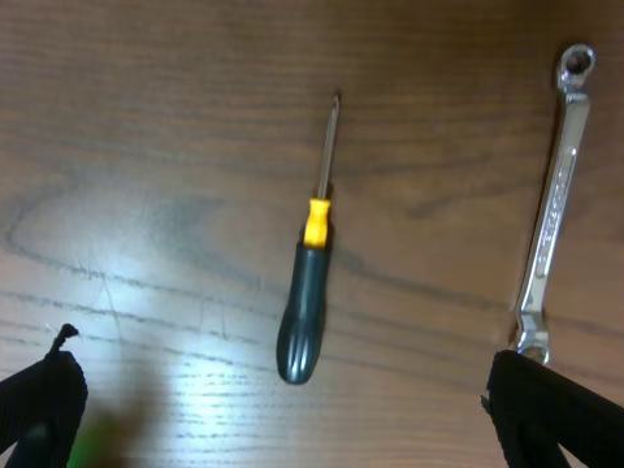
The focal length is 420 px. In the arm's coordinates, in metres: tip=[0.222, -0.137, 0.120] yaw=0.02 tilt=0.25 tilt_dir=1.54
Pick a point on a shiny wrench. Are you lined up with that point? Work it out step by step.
Shiny wrench: at (576, 64)
Spot straight below the gripper: (279, 253)
Gap right in the picture ≈ 0.142 m
Gap up in the picture ≈ 0.096 m
Picture right, in the arm's axes = (cos(yaw), sin(yaw)) = (cos(0.02), sin(0.02)) = (1.000, 0.020)
Picture up, in the arm's axes = (-sin(yaw), cos(yaw)) = (-0.020, 1.000)
Move = gap right × picture right + gap up × picture up = 0.142 × (1.000, 0.020) + 0.096 × (-0.020, 1.000) = (0.140, 0.099) m
Goal = tip + move = (0.222, -0.137) + (0.140, 0.099) = (0.362, -0.038) m
Length of the move = √(0.140² + 0.099²) = 0.171 m
Lined up (within 0.02 m)? 0.171 ≥ 0.02, so no
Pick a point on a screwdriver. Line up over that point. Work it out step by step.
Screwdriver: at (302, 325)
Spot straight below the gripper: (279, 253)
Gap right in the picture ≈ 0.012 m
Gap up in the picture ≈ -0.035 m
Picture right, in the arm's axes = (cos(yaw), sin(yaw)) = (cos(0.02), sin(0.02)) = (1.000, 0.020)
Picture up, in the arm's axes = (-sin(yaw), cos(yaw)) = (-0.020, 1.000)
Move = gap right × picture right + gap up × picture up = 0.012 × (1.000, 0.020) + (-0.035) × (-0.020, 1.000) = (0.013, -0.035) m
Goal = tip + move = (0.222, -0.137) + (0.013, -0.035) = (0.235, -0.172) m
Length of the move = √(0.013² + (-0.035)²) = 0.037 m
Lined up to begin with (within 0.02 m)? 0.037 ≥ 0.02, so no
